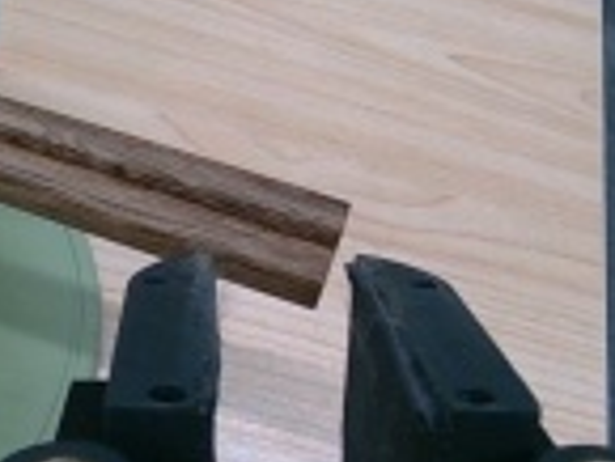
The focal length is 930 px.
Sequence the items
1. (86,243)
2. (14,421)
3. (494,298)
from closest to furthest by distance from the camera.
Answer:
1. (14,421)
2. (86,243)
3. (494,298)

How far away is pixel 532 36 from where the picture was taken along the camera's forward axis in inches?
11.77

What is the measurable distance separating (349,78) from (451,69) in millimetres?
32

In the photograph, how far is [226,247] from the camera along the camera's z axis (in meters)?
0.098

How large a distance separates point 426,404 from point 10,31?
20.8 centimetres

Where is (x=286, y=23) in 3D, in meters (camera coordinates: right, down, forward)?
(-0.007, -0.061, 0.278)

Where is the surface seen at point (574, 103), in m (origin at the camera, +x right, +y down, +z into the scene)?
(0.076, -0.036, 0.280)

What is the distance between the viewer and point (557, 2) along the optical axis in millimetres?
316

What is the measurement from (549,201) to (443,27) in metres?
0.073

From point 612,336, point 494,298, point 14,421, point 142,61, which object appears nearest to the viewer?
point 14,421

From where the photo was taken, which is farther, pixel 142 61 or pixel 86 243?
pixel 142 61

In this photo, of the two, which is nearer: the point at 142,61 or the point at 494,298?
the point at 494,298

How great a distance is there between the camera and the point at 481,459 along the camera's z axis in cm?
7.5

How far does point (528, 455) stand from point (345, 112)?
0.613 ft

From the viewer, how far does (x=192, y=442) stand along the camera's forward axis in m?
0.073

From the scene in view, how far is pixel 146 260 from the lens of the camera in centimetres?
20.6

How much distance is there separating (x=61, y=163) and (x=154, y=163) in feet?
0.033

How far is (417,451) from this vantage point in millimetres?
78

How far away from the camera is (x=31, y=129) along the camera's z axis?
10.1 centimetres

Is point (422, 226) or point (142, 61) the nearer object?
point (422, 226)

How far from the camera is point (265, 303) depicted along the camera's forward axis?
205mm

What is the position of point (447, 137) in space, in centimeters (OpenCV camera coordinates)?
(3.7, -2.5, 25.7)
